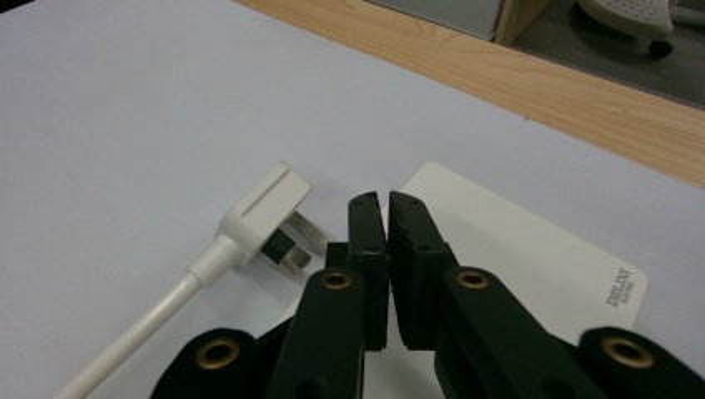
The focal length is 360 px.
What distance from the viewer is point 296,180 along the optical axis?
0.135 m

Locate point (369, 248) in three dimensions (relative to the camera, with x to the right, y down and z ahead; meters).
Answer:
(0.004, 0.011, 0.077)

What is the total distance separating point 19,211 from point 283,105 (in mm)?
142

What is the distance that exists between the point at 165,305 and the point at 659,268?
0.602ft

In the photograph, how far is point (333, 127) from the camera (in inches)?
7.91

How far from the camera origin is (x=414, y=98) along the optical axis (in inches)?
8.38

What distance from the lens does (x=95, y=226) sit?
0.548 feet

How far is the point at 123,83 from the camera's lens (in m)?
0.237

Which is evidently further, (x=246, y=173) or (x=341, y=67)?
(x=341, y=67)

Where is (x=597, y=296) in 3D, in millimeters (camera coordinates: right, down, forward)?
(76, 30, 111)

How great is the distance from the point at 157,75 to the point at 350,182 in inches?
6.41

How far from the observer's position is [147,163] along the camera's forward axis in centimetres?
19.1

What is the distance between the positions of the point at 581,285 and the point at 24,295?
211 millimetres

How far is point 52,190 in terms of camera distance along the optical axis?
182 millimetres

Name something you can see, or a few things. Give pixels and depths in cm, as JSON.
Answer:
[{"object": "plug", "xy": [260, 206], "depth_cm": 12.5}, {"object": "strip", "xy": [534, 250], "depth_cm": 12.2}]

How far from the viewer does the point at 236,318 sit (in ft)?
0.452

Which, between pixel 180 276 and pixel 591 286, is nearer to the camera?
pixel 591 286

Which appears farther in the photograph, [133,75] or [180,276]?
[133,75]
